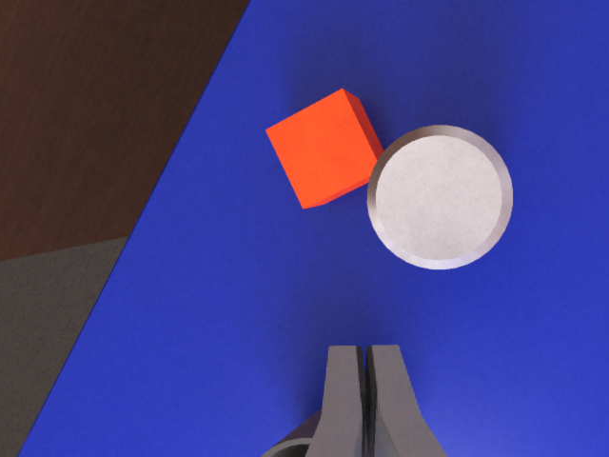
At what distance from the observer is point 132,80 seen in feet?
3.157

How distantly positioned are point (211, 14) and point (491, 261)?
0.854 metres

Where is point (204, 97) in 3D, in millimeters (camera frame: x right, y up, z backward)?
(-62, 81, -381)

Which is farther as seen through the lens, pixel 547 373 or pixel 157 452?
pixel 157 452

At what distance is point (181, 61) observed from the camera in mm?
1056

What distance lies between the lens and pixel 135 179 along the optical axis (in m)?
1.149

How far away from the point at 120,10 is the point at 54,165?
24.2cm

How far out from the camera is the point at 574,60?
1.057ft

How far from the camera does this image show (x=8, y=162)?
82.0 cm

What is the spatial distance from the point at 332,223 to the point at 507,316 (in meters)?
0.115

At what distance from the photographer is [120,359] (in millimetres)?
414

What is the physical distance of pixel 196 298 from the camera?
395 millimetres

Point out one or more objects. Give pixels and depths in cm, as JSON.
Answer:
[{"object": "can", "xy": [440, 197], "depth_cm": 21.7}, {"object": "block", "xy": [326, 149], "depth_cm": 31.6}]

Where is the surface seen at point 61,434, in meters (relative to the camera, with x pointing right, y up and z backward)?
(-0.168, -0.142, -0.432)

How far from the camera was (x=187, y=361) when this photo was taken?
40.1cm

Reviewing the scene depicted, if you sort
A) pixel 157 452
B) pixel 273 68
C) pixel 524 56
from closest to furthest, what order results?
pixel 524 56, pixel 273 68, pixel 157 452

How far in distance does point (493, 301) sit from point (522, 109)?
4.31 inches
